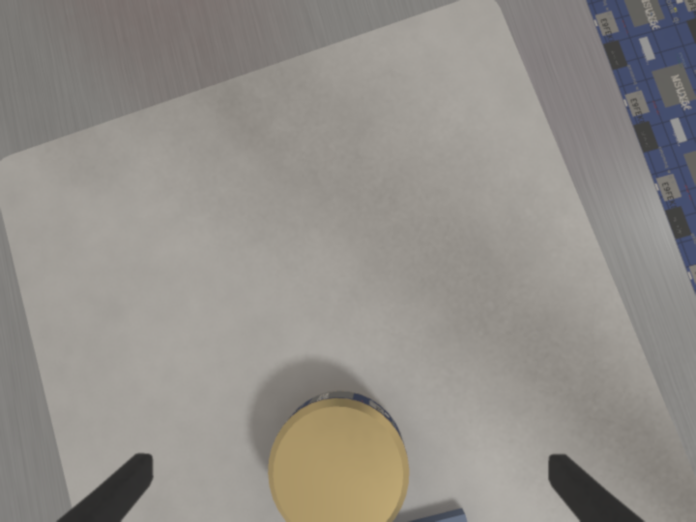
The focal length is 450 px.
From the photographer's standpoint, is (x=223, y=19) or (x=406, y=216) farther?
(x=223, y=19)

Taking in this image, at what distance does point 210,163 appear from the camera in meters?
0.329

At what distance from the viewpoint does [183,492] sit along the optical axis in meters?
0.302

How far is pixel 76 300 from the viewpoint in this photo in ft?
1.055

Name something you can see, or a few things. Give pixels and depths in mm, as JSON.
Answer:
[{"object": "can", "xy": [338, 462], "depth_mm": 266}]

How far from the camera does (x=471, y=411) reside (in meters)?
0.300

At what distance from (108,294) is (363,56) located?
253 millimetres

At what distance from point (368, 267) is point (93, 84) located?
251mm

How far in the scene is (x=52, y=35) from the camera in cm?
34.8

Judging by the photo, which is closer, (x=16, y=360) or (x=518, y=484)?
(x=518, y=484)

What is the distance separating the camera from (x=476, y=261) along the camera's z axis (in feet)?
1.022

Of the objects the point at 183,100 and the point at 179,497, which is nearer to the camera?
the point at 179,497

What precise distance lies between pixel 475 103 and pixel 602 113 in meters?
0.090

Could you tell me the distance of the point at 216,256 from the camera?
0.320m

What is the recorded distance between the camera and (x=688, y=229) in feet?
3.228

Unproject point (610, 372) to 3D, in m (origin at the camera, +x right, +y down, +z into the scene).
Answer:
(0.174, 0.074, 0.299)

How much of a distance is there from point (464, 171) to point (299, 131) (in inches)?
4.83

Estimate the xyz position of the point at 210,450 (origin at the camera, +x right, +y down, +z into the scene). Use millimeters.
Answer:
(-93, 129, 305)
